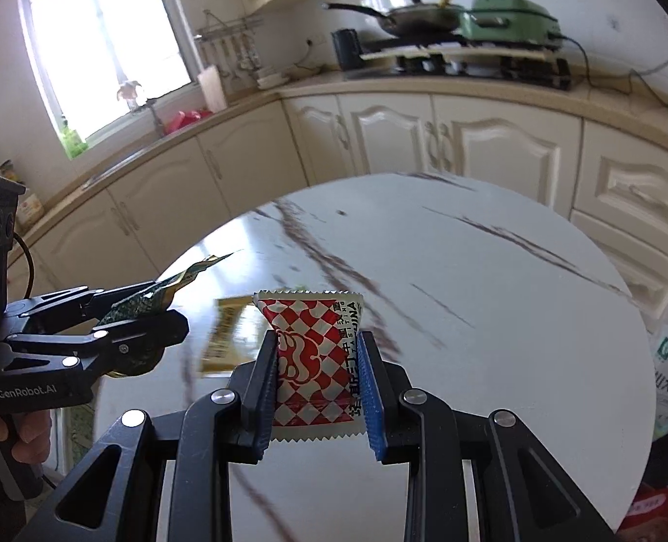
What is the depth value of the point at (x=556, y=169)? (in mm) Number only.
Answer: 533
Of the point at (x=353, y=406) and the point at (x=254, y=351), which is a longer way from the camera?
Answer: point at (x=254, y=351)
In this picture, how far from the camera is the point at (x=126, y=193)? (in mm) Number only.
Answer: 992
